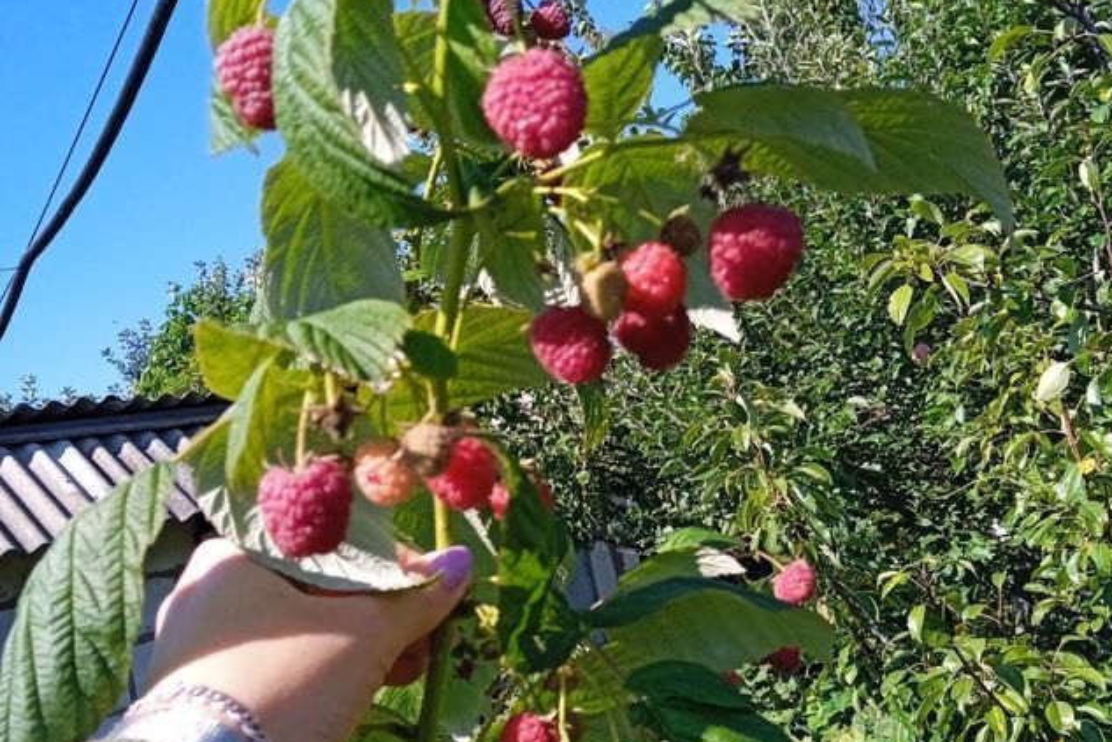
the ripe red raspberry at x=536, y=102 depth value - 45.7cm
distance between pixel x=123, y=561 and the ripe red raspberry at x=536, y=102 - 14.0cm
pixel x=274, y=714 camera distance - 49.3cm
